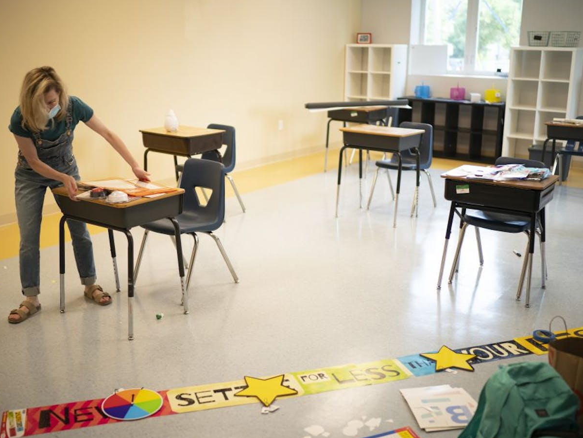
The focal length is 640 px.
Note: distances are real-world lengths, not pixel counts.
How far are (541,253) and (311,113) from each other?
5400 mm

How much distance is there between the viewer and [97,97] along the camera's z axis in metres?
6.28

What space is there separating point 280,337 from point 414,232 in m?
2.26

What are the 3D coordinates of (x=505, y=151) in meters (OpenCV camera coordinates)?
(2.70, -0.85, 8.20)

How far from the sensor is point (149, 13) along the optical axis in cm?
662

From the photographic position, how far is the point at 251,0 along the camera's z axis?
307 inches

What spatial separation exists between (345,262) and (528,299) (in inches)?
51.9

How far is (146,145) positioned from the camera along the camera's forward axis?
5919 mm

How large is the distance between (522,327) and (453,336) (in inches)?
16.8

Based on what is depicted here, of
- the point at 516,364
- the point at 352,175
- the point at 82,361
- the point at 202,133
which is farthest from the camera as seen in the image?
the point at 352,175

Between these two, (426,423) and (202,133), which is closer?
(426,423)

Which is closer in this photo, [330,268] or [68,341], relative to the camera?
[68,341]

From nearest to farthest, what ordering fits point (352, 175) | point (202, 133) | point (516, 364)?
point (516, 364) < point (202, 133) < point (352, 175)

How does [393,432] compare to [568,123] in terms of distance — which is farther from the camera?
[568,123]

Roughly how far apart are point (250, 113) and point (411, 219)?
10.1 feet

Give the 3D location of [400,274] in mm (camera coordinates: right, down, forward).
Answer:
(761, 388, 4499)

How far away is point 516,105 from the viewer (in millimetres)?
8154

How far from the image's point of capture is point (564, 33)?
25.5 feet

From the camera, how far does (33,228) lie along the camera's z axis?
368 centimetres

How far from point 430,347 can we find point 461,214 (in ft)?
3.84

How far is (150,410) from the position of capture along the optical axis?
9.36 ft

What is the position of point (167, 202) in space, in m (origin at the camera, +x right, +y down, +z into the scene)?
(-0.69, -0.09, 3.57)

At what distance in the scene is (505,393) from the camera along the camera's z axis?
2.33 metres
